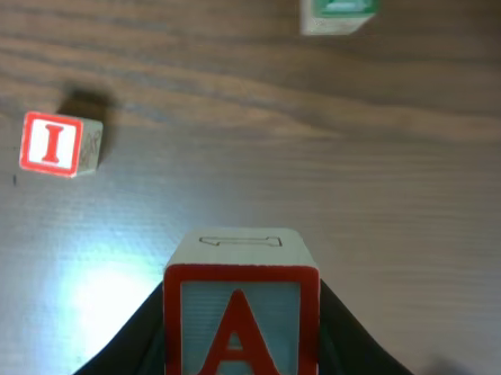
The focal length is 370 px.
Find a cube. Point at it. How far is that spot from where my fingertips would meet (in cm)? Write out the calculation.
Where the fingertips would meet: at (234, 308), depth ≈ 9.5 cm
Cube: at (242, 283), depth ≈ 7.2 cm
Forward = object depth - fingertip depth = 7.2 - 9.5 = -2.3 cm
Right of the fingertips ≈ 0.2 cm
Down from the fingertips ≈ -1.3 cm
Total distance = sqrt(forward^2 + right^2 + down^2) = sqrt((-2.3)^2 + 0.2^2 + (-1.3)^2) = 2.6 cm
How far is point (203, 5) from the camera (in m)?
0.21
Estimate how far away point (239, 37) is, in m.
0.21
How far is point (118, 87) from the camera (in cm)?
21.2
